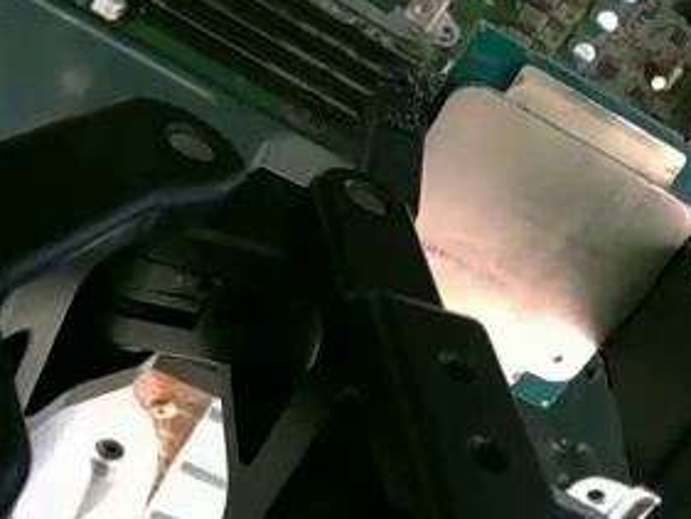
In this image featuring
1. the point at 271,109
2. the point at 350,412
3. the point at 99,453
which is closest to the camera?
the point at 350,412

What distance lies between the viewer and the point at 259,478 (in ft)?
0.328

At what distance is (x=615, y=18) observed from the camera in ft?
1.105

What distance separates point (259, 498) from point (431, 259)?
0.188 feet

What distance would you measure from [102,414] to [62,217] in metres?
0.380

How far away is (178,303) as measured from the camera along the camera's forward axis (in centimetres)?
10.5

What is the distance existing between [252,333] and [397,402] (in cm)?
3.3

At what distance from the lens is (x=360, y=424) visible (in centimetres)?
8.5

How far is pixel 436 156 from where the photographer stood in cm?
13.8

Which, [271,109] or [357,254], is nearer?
[357,254]

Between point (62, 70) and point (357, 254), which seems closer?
point (357, 254)

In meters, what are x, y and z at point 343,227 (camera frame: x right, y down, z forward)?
(0.000, -0.003, 0.102)

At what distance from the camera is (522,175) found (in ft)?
0.454

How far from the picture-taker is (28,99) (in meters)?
0.347

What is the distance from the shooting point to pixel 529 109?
0.439 feet

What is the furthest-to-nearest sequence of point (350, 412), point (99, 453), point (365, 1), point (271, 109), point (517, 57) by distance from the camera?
point (99, 453), point (271, 109), point (365, 1), point (517, 57), point (350, 412)

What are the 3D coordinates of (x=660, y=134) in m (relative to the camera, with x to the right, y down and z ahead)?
(0.045, -0.018, 0.136)

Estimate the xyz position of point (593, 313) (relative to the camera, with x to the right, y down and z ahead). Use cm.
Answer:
(3.9, 0.8, 14.9)

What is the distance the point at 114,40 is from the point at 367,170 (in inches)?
10.45

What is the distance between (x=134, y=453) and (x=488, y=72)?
36.8 cm

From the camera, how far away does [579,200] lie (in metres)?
0.139

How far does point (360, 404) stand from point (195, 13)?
29.7 cm

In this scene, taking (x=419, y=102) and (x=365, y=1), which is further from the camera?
(x=365, y=1)
